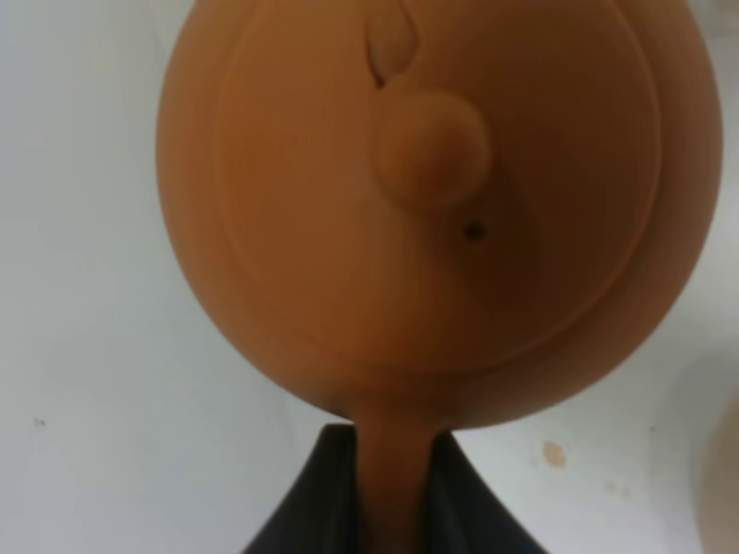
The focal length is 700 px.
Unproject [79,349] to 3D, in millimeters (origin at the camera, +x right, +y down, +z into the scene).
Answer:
(-118, 31, 289)

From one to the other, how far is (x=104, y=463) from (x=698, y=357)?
0.752 feet

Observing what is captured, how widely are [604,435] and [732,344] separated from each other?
0.056 m

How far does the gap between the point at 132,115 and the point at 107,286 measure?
69 mm

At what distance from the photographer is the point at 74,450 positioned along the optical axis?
294 mm

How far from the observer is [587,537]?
9.69 inches

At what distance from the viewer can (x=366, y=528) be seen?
0.319ft

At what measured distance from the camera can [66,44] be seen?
0.282 meters

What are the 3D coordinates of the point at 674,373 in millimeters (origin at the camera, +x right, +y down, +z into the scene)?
(89, 29, 204)

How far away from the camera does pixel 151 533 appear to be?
29.5 centimetres

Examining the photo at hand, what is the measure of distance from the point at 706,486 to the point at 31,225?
26.1 centimetres

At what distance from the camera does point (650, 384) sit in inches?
8.32

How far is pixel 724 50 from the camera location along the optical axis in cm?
16.9

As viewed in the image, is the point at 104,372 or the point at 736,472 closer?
the point at 736,472

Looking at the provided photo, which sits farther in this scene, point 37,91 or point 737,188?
point 37,91

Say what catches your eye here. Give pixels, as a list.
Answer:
- brown teapot [348,231]

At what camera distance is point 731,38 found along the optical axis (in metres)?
0.167
